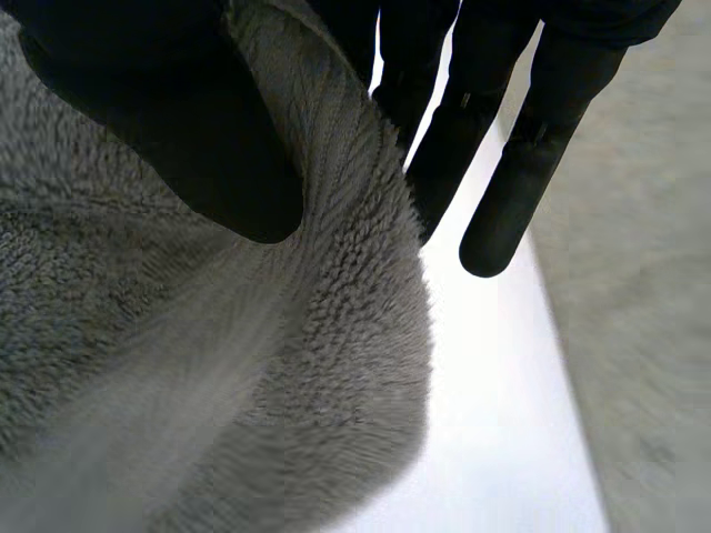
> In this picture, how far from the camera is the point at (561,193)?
Around 0.623 m
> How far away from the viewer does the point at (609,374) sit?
Around 0.519 m
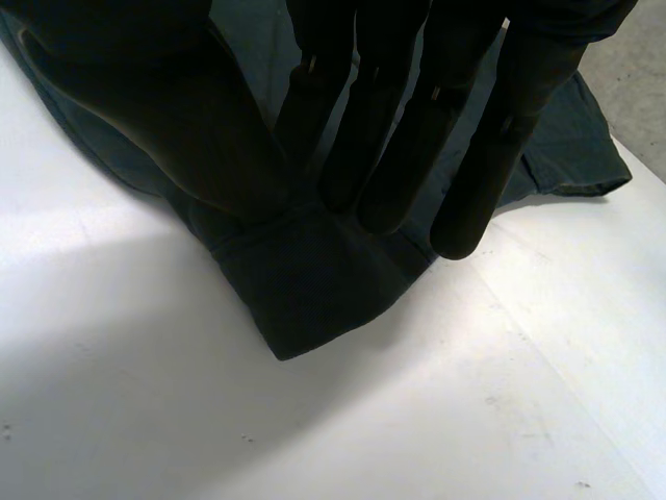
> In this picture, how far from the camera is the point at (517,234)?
Around 0.248 m
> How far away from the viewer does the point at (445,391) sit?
Around 0.148 m
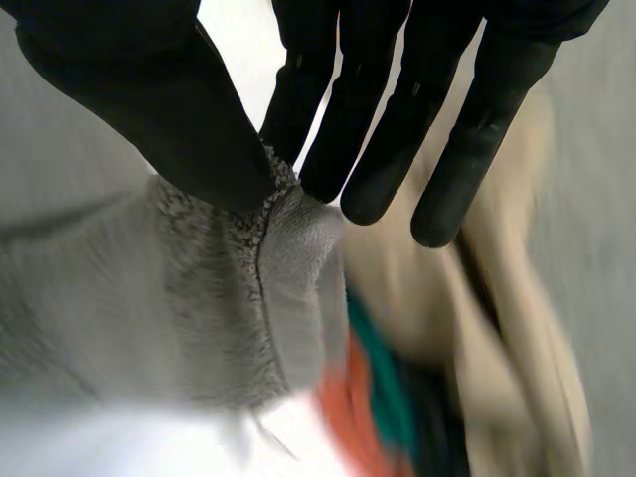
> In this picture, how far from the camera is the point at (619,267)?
Around 0.597 m
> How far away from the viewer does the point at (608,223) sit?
Around 0.583 m
